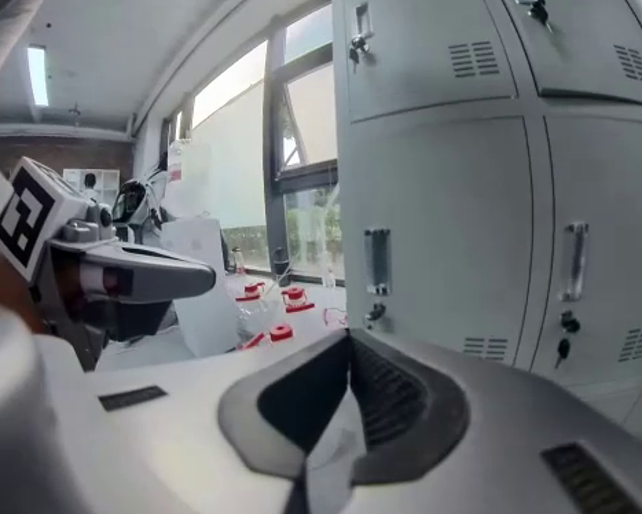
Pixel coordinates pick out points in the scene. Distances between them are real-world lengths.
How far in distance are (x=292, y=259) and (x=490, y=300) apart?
135.0 centimetres

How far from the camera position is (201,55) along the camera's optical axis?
1.434 m

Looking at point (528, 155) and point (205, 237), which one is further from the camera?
point (205, 237)

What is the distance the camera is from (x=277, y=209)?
142.0cm

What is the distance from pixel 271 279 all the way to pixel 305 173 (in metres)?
0.804

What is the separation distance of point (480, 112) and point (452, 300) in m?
0.271

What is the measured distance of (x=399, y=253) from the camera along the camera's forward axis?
298mm

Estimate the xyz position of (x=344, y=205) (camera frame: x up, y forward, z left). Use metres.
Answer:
(0.085, 0.333, -0.038)

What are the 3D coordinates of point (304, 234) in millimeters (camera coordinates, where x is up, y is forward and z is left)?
(151, 1407, 113)

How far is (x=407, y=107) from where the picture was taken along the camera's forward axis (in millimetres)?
240

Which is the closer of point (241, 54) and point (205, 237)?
point (205, 237)

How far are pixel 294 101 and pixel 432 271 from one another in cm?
151.6

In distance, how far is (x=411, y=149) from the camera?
25.3cm

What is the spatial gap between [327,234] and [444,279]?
1049 millimetres

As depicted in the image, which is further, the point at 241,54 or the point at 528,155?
the point at 241,54

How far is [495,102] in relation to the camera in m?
0.170

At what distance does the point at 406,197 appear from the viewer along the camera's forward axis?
274 mm

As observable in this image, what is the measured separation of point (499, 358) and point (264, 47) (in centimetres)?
238.3

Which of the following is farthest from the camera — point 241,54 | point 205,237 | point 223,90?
point 223,90

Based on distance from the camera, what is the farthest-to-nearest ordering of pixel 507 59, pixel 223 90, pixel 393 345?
pixel 223 90 → pixel 507 59 → pixel 393 345

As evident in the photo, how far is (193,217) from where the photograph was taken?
1.133m

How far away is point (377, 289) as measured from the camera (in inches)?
12.95

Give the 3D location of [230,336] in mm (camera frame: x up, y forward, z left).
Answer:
(-526, 1335, 601)
